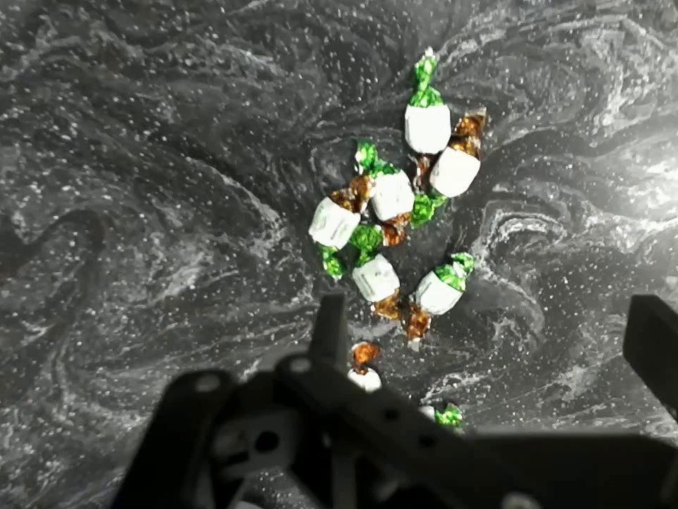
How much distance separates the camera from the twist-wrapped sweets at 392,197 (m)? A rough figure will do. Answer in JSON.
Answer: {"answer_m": 0.25}
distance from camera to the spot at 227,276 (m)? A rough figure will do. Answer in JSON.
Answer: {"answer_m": 0.28}
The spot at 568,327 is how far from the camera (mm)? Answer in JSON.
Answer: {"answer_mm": 294}
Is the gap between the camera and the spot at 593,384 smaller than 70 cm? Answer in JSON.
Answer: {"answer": true}
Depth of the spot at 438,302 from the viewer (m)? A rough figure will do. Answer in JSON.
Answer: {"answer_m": 0.27}
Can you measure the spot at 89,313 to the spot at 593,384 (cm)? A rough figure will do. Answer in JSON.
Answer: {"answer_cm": 29}
